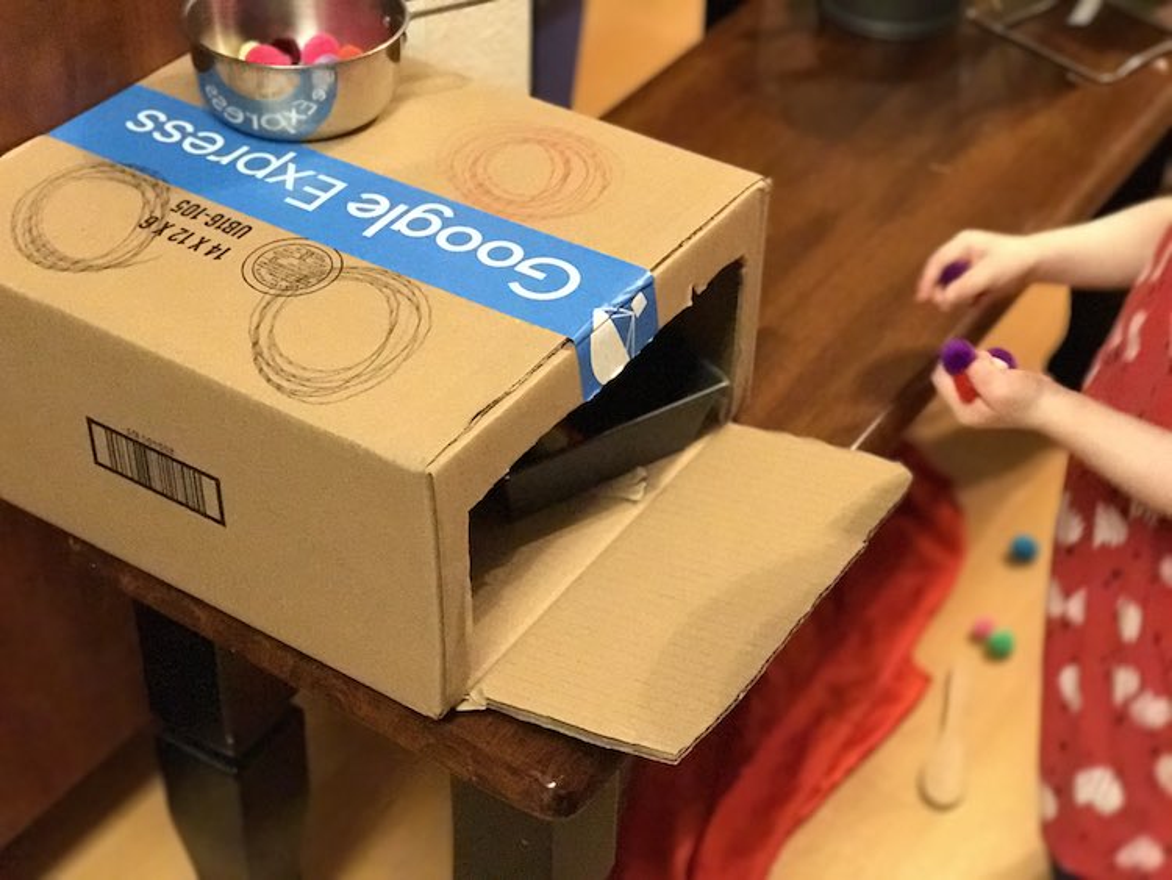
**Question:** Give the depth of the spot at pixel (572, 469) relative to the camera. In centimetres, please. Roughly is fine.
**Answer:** It's about 131 cm away.

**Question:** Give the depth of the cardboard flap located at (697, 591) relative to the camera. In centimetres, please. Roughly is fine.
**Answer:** It's about 127 cm away.

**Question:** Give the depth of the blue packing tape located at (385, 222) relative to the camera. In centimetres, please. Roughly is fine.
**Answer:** It's about 126 cm away.

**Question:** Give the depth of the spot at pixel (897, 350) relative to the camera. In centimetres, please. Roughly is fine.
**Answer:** It's about 153 cm away.

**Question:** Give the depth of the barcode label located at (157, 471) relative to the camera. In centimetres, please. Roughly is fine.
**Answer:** It's about 122 cm away.

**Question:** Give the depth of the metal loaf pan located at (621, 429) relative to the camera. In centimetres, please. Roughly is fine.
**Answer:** It's about 131 cm away.

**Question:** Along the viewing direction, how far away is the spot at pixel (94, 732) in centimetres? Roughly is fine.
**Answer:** I'd estimate 169 cm.

